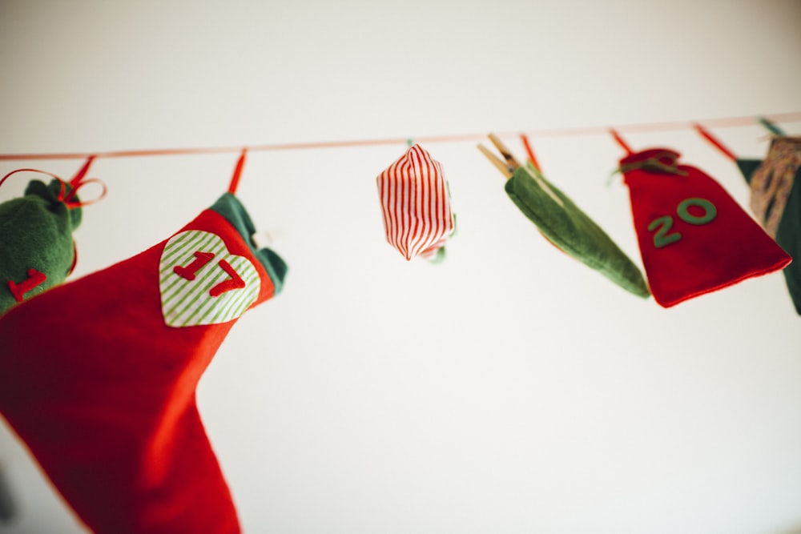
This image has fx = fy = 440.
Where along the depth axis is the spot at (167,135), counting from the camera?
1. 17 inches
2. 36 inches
1

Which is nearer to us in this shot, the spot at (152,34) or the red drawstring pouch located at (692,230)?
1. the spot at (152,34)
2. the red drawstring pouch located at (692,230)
2

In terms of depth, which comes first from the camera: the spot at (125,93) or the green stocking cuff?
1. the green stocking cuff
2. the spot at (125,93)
1

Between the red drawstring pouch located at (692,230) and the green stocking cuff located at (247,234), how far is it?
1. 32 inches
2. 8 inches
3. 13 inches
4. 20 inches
3

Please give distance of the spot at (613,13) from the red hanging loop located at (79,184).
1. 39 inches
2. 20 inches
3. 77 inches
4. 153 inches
2

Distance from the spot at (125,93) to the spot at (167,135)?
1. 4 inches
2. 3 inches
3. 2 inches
3

